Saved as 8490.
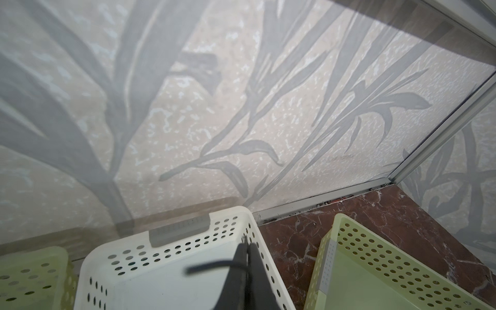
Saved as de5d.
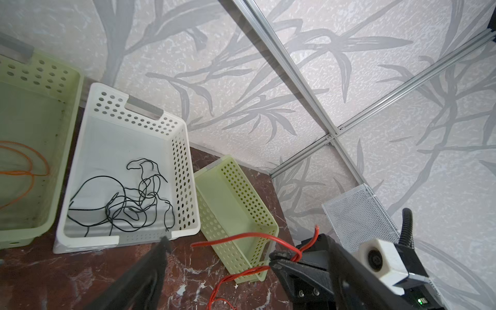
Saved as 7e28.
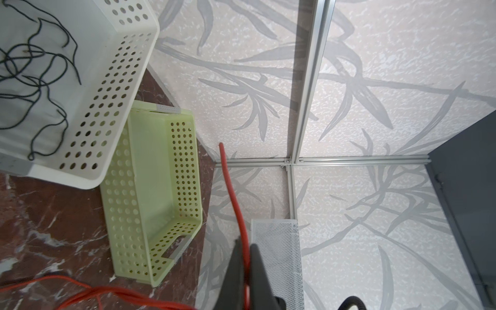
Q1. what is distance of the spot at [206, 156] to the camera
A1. 72.8 cm

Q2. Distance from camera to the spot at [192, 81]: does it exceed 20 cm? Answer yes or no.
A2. yes

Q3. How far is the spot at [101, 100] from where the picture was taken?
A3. 25.7 cm

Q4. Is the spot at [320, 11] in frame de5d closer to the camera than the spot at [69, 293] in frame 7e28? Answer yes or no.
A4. no

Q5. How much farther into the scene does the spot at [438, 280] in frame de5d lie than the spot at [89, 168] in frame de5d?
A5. 21.5 cm

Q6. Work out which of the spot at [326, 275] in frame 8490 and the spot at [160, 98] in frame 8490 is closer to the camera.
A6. the spot at [160, 98] in frame 8490

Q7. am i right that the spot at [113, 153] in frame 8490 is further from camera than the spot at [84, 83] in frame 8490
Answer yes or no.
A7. yes

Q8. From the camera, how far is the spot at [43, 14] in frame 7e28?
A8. 22.0 cm

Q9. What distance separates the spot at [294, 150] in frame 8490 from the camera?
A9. 32.1 cm

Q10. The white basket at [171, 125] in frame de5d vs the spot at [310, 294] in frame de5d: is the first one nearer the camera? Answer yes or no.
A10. no

